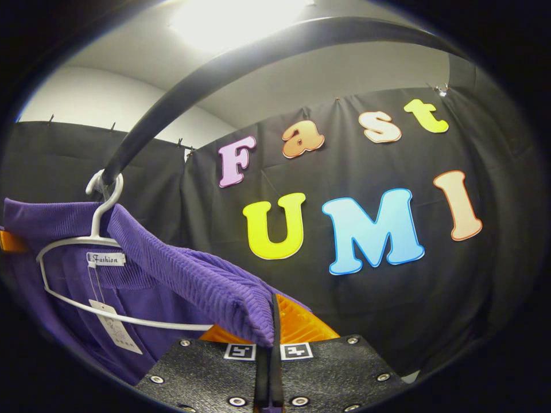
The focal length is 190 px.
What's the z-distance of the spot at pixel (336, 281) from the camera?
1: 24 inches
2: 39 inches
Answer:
1
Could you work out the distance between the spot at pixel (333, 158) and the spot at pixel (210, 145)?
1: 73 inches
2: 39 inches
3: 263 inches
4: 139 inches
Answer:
2
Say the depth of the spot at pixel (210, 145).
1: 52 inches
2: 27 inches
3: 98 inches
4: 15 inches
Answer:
1
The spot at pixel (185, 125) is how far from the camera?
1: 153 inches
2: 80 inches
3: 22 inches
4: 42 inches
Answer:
2
